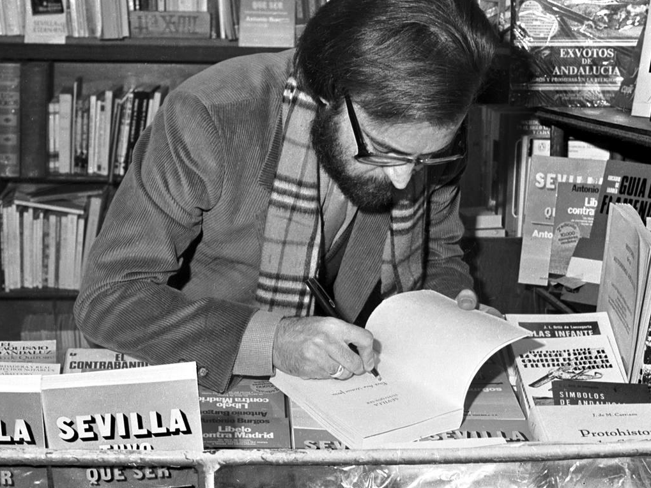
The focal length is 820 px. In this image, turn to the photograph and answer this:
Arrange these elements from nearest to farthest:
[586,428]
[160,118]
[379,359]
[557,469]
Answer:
1. [557,469]
2. [586,428]
3. [379,359]
4. [160,118]

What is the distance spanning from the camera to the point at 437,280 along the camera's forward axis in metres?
1.63

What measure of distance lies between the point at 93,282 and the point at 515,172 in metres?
1.57

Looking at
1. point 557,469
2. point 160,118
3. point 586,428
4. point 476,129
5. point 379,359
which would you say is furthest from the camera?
point 476,129

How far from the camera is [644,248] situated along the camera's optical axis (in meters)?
1.21

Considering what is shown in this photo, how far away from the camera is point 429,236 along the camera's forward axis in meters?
1.67

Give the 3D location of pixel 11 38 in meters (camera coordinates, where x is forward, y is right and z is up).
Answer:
(2.77, -1.06, 0.69)

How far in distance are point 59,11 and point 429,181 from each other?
171 cm

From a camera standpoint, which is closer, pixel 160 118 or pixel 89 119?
pixel 160 118

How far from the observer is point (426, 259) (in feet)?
5.47

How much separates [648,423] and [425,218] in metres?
0.70

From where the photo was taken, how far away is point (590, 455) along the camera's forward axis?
2.56ft

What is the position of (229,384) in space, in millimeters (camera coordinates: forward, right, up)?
(1169, -136, -200)

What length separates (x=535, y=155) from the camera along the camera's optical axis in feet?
6.90

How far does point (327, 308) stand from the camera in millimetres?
1435

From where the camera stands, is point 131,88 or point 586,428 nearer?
point 586,428

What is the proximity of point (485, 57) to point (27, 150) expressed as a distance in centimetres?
209

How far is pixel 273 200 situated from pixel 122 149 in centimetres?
158

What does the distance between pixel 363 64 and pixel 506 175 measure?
147 centimetres

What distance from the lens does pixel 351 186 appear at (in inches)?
54.6

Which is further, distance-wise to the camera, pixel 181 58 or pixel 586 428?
pixel 181 58

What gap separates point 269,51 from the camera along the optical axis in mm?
2796

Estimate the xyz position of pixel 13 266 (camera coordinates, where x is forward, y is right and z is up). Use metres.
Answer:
(2.91, -1.10, -0.08)
